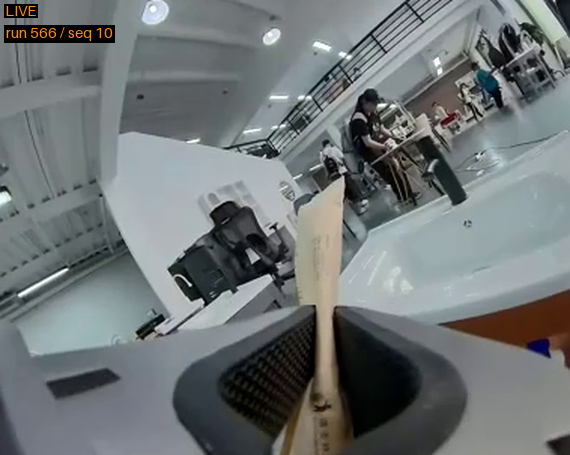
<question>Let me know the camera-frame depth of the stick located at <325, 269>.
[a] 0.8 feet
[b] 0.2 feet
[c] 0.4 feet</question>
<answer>[c]</answer>
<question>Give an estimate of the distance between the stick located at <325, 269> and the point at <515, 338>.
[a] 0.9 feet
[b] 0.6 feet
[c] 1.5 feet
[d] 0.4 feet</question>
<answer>[a]</answer>
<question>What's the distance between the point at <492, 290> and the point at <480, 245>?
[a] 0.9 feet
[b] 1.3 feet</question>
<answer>[a]</answer>
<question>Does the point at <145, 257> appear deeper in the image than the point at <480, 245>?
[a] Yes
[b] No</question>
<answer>[a]</answer>
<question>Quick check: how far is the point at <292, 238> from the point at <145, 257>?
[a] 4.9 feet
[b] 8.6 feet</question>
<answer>[b]</answer>
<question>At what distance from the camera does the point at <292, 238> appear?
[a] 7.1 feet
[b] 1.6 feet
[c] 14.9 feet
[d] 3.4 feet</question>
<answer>[c]</answer>
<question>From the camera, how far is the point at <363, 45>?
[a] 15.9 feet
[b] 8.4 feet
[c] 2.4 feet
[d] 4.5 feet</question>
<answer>[a]</answer>
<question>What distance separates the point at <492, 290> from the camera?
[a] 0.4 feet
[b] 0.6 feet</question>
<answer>[b]</answer>
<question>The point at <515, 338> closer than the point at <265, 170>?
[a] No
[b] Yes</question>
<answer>[b]</answer>
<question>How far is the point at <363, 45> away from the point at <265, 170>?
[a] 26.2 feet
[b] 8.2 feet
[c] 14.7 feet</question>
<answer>[c]</answer>
